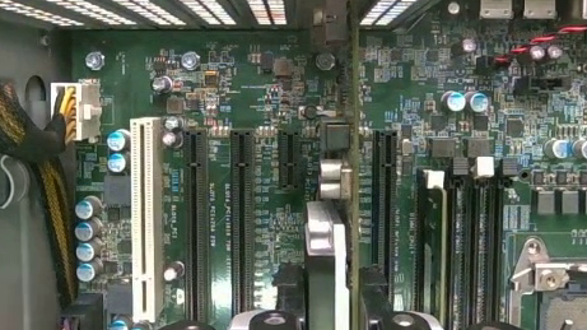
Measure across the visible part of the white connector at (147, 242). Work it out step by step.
Actual size ≈ 8.5 cm
Edges: (146, 117), (148, 321)
Size in the image = √((148 - 146)² + (321 - 117)²) = 204 px
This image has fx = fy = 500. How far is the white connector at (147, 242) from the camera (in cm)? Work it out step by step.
Depth = focal length · actual size / size in the image = 500 · 8.5 / 204 = 20.8 cm
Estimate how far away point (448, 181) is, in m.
0.209
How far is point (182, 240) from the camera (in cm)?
22.0
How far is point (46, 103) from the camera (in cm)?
21.1
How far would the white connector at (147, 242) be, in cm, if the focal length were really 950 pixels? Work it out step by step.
Depth = focal length · actual size / size in the image = 950 · 8.5 / 204 = 39.6 cm
